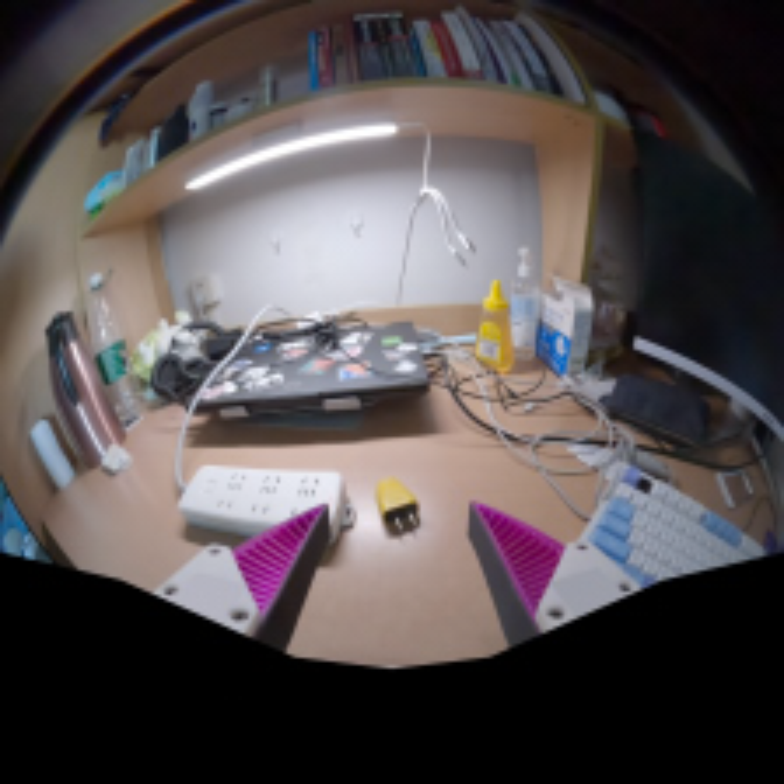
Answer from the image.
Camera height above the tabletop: 9.3 inches
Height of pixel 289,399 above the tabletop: 2.2 inches
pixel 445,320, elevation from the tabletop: 1.8 inches
